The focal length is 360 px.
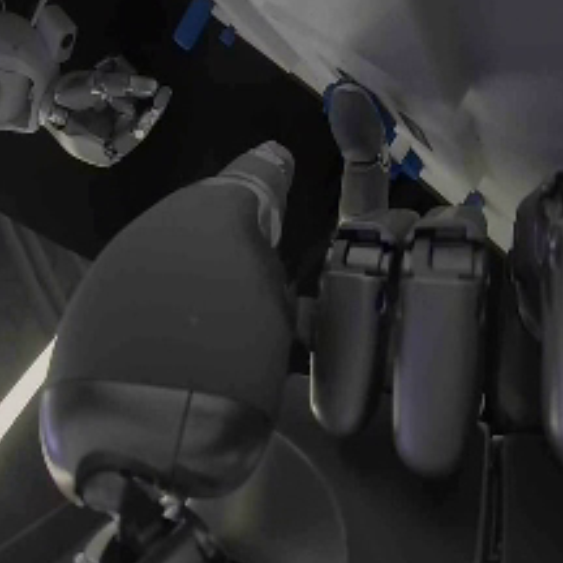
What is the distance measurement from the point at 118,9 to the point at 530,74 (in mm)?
1062

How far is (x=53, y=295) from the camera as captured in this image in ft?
6.19

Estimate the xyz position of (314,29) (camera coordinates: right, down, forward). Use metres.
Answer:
(0.012, -0.073, 0.115)

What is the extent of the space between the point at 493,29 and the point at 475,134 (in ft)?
0.20

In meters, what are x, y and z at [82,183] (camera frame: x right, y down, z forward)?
(-0.662, -0.228, 1.055)

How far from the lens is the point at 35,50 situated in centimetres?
31.6

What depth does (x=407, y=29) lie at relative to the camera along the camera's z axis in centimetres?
5.8

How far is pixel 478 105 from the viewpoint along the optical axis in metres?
0.09

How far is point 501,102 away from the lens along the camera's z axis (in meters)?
0.07

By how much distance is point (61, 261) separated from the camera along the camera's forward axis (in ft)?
6.27

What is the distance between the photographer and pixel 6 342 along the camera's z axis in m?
1.67

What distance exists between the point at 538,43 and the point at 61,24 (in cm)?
46.1

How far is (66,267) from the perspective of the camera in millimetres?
1931

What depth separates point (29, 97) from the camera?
1.111 ft

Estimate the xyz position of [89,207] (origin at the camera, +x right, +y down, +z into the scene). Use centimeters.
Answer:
(-65.8, -17.6, 111.4)

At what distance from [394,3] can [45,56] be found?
43.8 centimetres
